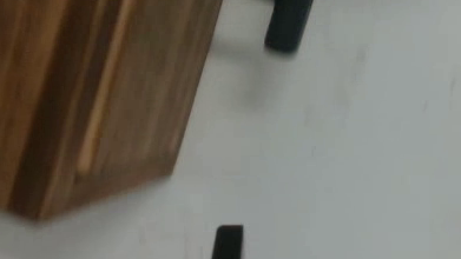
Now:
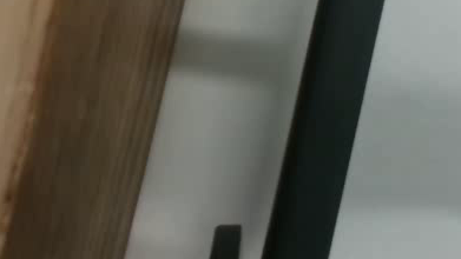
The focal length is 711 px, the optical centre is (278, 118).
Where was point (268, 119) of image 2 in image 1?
out of view
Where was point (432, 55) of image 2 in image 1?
out of view
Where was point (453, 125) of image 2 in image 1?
out of view
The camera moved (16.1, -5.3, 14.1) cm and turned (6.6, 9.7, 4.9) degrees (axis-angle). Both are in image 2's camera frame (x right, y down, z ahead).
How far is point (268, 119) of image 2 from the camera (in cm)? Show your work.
Same point in image 1: out of view, so can't triangulate
Estimated depth ~ 24.5 cm
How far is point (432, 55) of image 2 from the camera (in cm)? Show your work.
Same point in image 1: out of view, so can't triangulate
Estimated depth ~ 24.5 cm
